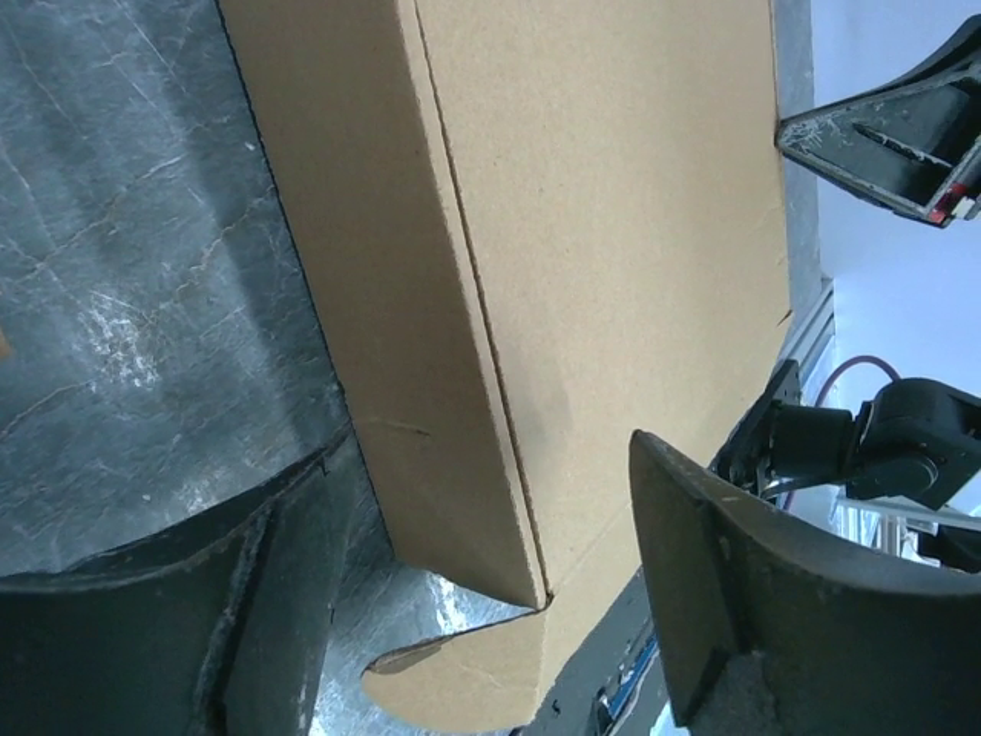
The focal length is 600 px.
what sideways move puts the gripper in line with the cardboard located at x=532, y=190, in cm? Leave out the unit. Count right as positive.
1.1

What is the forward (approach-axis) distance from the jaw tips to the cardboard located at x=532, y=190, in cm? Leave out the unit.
5.5

